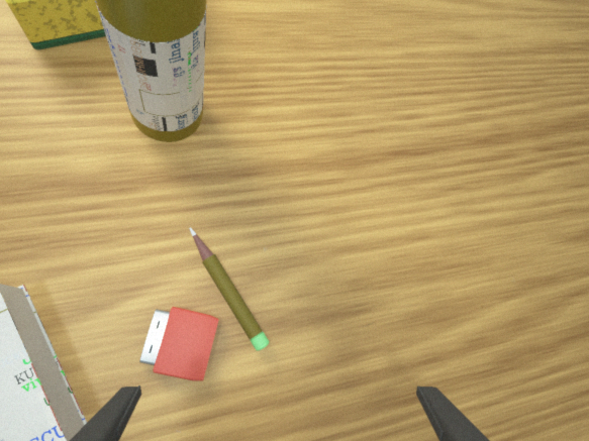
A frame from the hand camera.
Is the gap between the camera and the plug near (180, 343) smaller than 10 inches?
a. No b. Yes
b
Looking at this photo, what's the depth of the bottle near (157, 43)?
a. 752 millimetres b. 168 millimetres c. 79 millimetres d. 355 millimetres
b
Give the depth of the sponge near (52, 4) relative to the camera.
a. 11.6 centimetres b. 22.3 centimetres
b
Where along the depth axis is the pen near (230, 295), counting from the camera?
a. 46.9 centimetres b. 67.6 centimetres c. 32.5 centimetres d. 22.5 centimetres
d
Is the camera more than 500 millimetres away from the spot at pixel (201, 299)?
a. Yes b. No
b
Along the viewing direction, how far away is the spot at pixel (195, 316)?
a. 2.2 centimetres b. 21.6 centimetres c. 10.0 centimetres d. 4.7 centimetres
b
